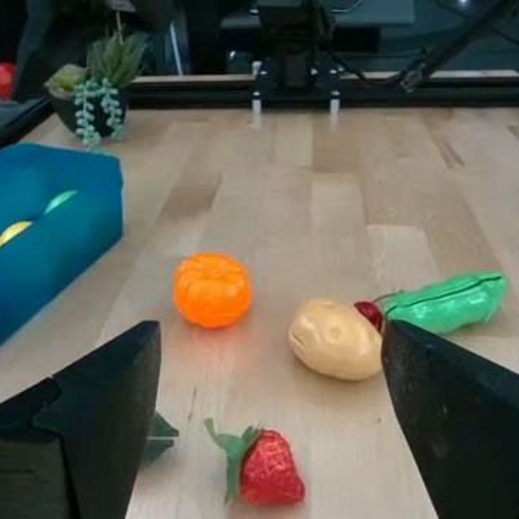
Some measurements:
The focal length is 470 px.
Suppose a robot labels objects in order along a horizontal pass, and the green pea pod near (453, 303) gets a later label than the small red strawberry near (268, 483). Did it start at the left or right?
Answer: left
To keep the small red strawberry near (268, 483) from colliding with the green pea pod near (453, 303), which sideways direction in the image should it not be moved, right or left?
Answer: right
